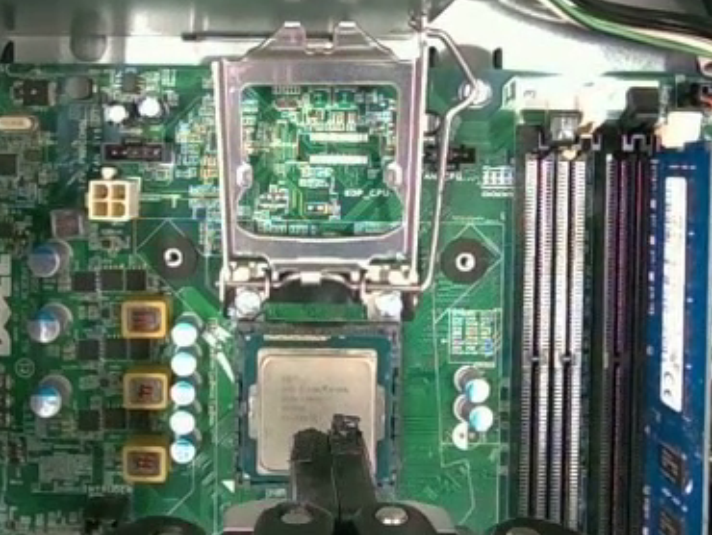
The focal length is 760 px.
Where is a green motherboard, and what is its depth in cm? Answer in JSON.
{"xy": [22, 139], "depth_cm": 19.7}
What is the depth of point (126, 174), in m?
0.197
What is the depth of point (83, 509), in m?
0.198
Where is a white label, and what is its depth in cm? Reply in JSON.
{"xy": [676, 187], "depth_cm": 17.5}
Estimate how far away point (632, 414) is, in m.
0.190
